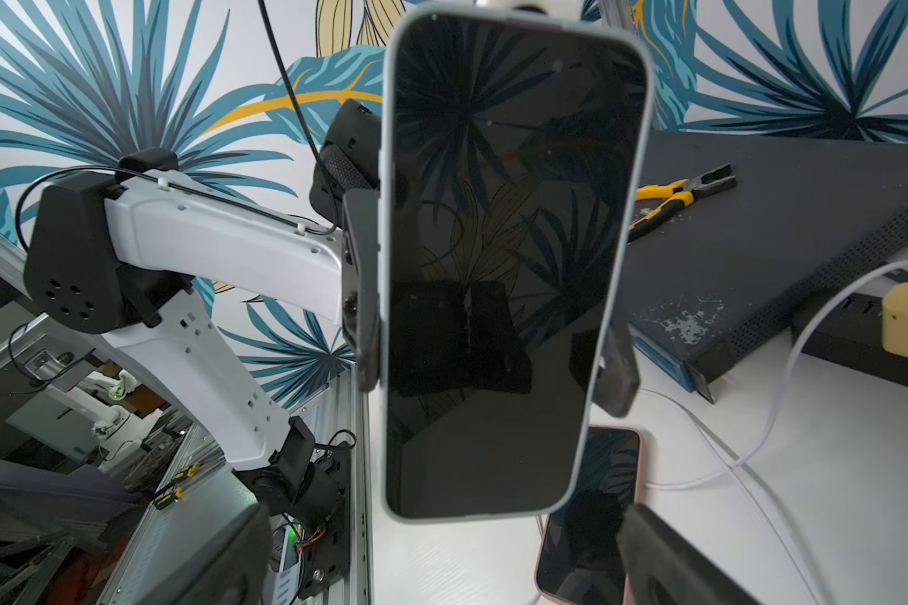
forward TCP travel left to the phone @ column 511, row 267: 4.0 centimeters
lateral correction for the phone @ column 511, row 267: Right
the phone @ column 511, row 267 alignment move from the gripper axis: Right by 1.9 centimeters / up by 5.2 centimeters
